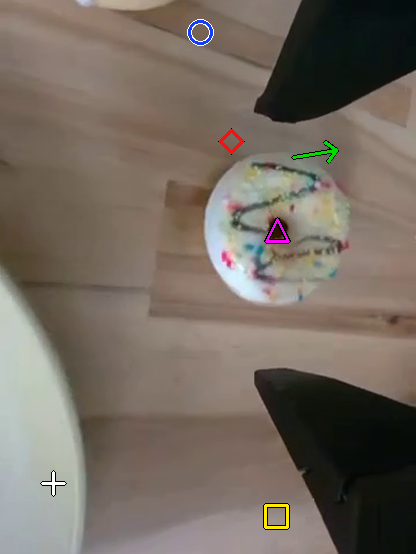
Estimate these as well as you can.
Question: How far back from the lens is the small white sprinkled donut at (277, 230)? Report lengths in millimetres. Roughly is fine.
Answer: 117

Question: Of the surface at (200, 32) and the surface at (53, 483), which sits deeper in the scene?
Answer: surface at (200, 32)

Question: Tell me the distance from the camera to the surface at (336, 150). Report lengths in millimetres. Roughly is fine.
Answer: 145

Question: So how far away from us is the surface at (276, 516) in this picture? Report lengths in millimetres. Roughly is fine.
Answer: 144

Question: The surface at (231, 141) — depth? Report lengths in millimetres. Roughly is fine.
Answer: 128

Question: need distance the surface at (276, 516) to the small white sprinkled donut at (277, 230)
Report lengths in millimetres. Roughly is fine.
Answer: 111

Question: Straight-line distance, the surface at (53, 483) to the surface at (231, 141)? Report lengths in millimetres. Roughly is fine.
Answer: 113

